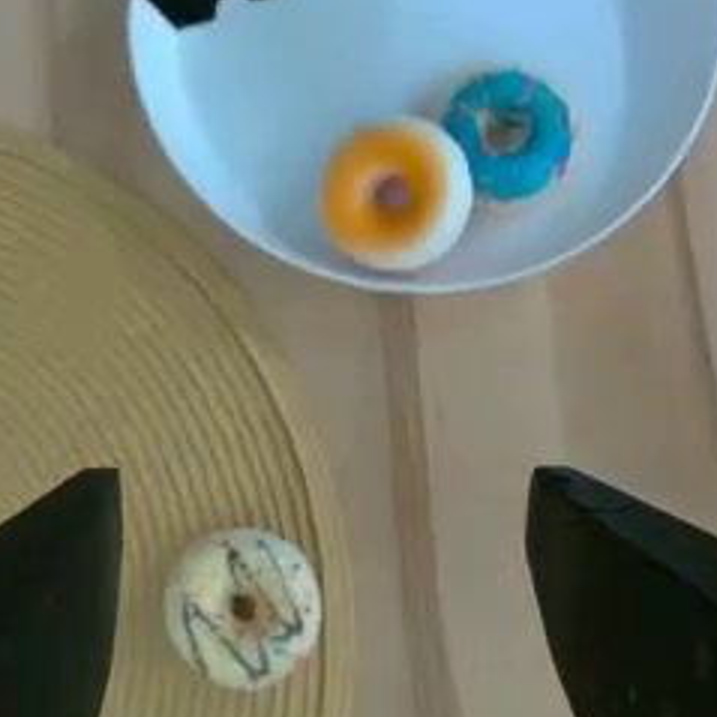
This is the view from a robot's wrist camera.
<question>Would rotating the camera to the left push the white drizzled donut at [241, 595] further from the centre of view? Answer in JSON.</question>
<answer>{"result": "no"}</answer>
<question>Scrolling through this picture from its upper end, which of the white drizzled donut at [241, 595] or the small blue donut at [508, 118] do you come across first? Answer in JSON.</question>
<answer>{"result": "the small blue donut"}</answer>
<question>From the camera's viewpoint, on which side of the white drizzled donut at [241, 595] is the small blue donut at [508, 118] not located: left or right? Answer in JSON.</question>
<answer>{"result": "left"}</answer>
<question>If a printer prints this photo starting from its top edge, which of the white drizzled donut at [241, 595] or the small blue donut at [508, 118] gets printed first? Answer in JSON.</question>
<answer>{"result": "the small blue donut"}</answer>
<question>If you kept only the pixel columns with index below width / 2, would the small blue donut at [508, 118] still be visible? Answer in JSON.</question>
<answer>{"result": "no"}</answer>
